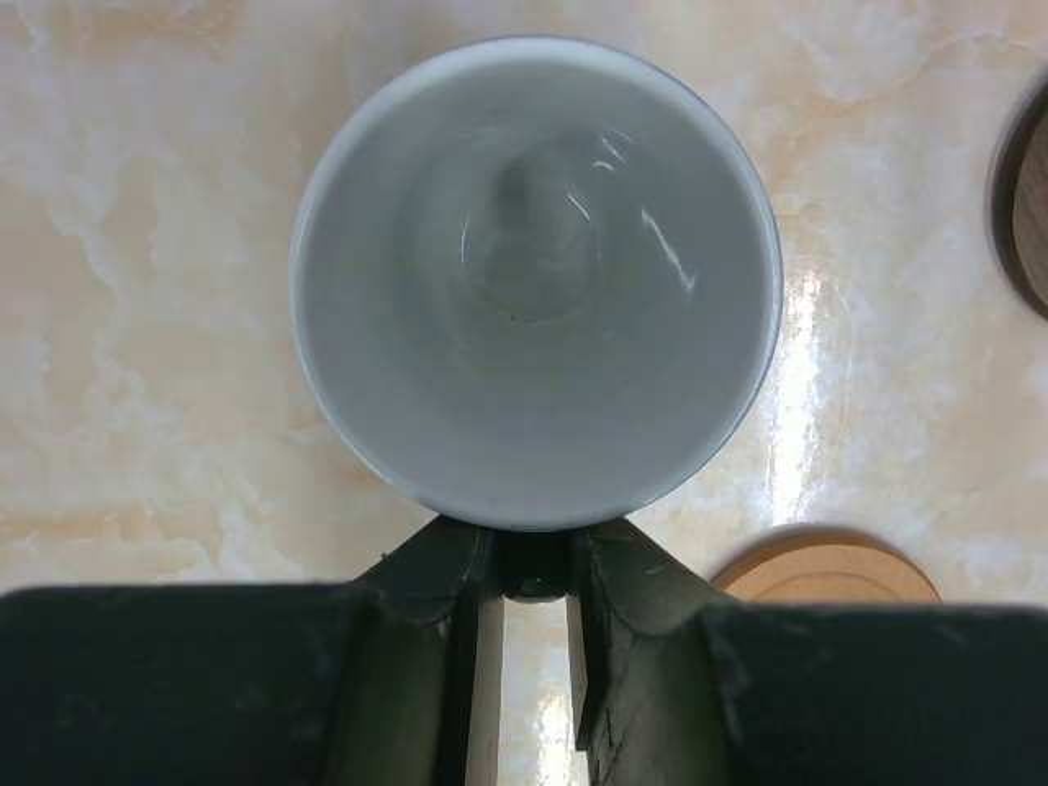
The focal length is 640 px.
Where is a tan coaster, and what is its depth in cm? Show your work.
Pixel: (827, 565)
Edges: (729, 565), (914, 565)
Apparent span = 914 - 729 = 185 px
Real span ≈ 5.8 cm
Distance = focal length × real span / apparent span = 640 × 5.8 / 185 = 20.1 cm
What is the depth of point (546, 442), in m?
0.111
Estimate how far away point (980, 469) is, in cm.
19.9
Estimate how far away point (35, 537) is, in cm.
19.9
